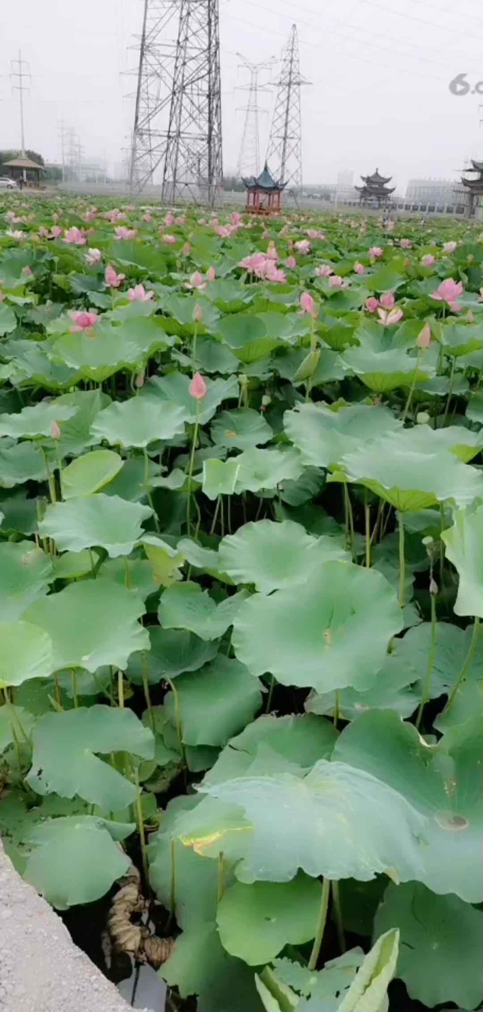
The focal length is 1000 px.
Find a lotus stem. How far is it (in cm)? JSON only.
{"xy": [320, 923], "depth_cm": 203.7}
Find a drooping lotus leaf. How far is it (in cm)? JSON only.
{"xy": [321, 826], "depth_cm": 179.1}
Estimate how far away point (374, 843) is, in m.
1.79
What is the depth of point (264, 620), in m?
2.58
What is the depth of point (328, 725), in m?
2.64
